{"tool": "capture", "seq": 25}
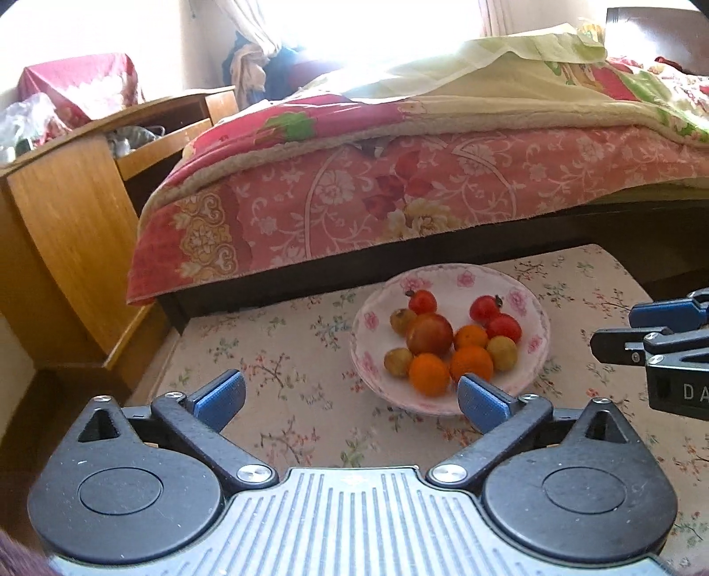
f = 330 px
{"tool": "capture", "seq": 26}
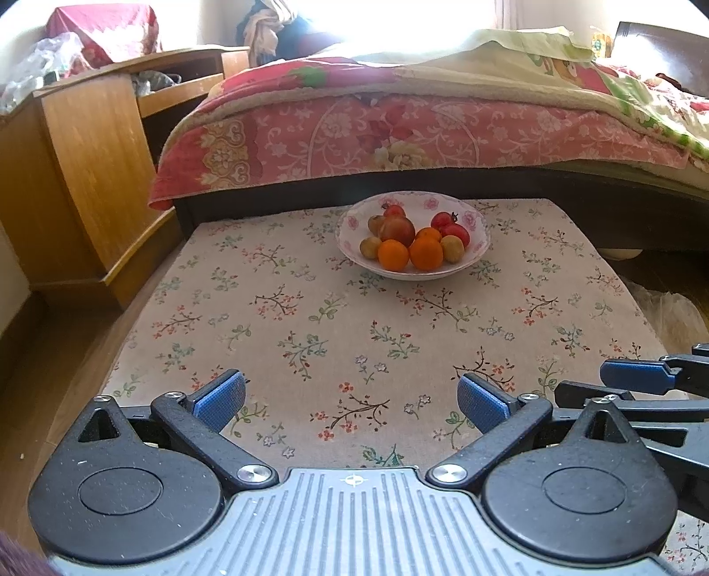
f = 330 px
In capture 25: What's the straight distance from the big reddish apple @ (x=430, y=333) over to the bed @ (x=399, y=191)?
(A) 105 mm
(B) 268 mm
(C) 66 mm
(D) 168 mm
D
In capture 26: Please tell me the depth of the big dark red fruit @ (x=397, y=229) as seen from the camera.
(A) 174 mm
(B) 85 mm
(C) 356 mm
C
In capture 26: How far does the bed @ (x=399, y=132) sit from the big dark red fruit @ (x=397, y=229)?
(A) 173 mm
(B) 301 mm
A
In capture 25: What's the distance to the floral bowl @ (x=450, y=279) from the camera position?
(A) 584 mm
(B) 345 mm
B
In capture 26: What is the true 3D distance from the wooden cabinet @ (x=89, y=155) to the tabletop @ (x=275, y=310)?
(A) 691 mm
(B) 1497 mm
A
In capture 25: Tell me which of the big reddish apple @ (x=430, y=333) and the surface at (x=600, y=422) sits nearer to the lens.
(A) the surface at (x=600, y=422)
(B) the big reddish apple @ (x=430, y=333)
A
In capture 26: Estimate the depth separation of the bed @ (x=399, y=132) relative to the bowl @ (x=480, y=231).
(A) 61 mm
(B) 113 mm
A
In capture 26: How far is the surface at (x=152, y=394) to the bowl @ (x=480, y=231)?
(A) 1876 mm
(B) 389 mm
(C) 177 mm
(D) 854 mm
B
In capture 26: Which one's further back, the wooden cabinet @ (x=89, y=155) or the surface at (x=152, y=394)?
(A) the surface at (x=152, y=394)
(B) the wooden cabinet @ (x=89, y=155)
B
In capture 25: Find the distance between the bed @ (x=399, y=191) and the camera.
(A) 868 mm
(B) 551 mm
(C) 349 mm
C
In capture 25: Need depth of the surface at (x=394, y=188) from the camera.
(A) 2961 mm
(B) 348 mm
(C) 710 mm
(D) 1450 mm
B
